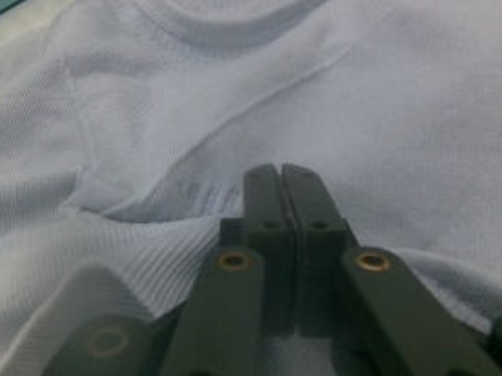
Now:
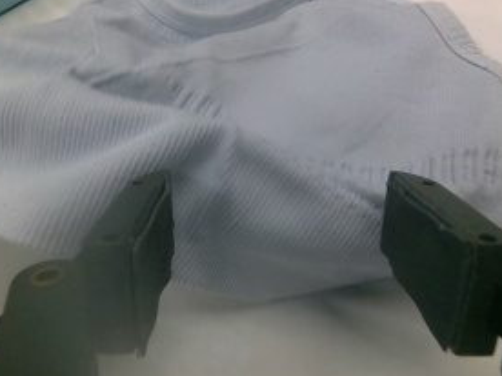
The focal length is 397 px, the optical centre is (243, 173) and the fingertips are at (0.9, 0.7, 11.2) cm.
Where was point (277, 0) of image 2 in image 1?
[305, 1]
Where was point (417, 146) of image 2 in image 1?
out of view
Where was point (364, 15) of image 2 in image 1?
[419, 10]
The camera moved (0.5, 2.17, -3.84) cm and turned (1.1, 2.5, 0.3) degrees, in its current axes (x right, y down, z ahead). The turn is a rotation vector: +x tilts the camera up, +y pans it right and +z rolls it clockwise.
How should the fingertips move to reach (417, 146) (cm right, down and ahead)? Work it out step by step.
Same point in image 1: out of view, so can't triangulate
Depth: about 11.9 cm
Right of the camera = (x - centre x) * depth / focal length = (417 - 243) * 11.9 / 397 = 5.2 cm
Down from the camera = (y - centre y) * depth / focal length = (146 - 173) * 11.9 / 397 = -0.8 cm
From the fingertips = (right, down, depth) - fingertips = (5.2, -0.8, 11.9) - (0.9, 0.7, 11.2) = (4.3, -1.5, 0.7) cm
Would the fingertips close on that exact spot? maybe
